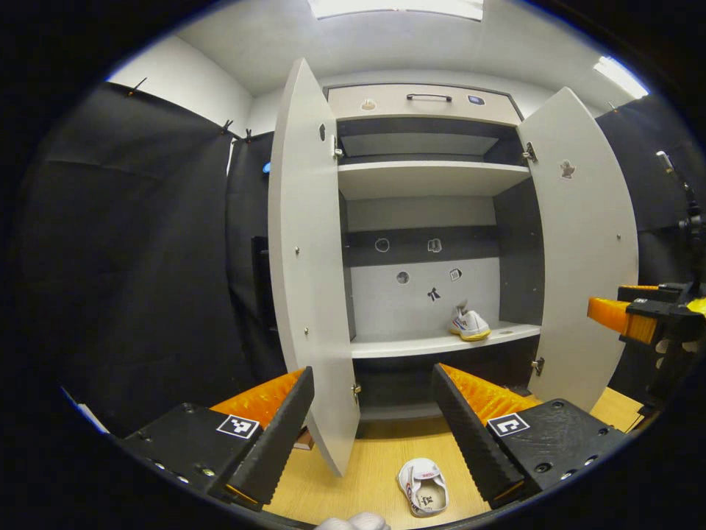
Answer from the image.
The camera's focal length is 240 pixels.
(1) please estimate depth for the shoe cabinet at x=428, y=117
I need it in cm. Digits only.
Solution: 41.1
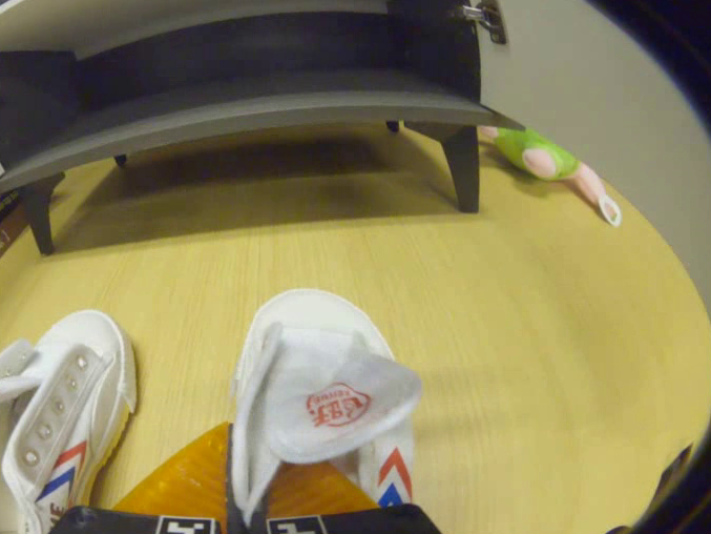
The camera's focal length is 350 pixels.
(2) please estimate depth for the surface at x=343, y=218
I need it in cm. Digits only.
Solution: 31.9
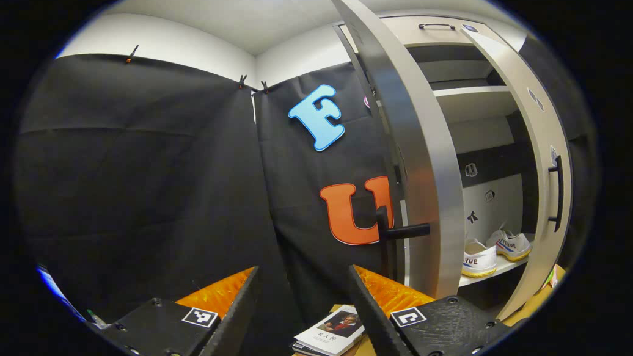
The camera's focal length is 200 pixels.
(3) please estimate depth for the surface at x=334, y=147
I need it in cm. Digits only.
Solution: 82.7
